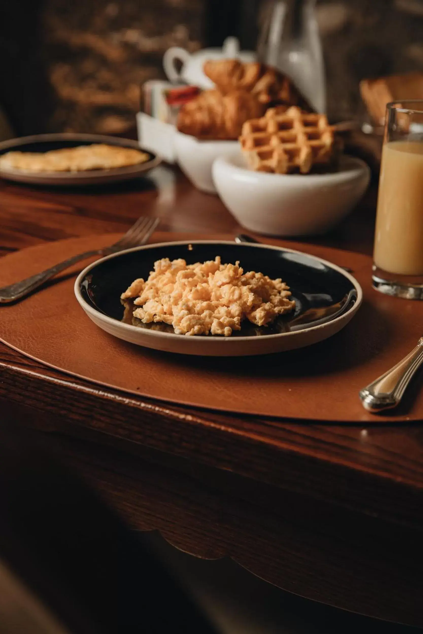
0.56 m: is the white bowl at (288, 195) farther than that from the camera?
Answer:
yes
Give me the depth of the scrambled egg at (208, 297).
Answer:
roughly 702 mm
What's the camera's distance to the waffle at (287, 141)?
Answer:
roughly 967 mm
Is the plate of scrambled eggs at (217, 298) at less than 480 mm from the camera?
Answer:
no
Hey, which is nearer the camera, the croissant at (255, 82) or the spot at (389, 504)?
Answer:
the spot at (389, 504)
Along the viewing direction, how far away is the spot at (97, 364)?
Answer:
roughly 652 mm
